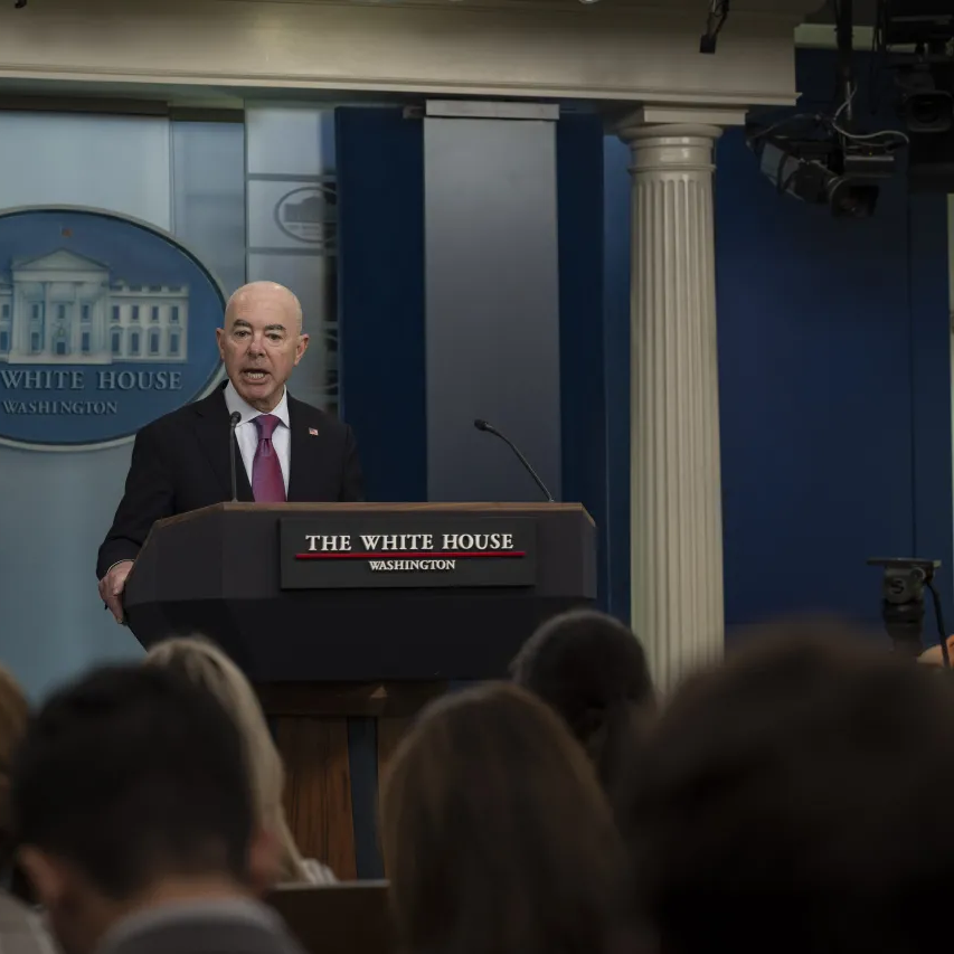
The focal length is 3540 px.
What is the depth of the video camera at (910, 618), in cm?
1082.0
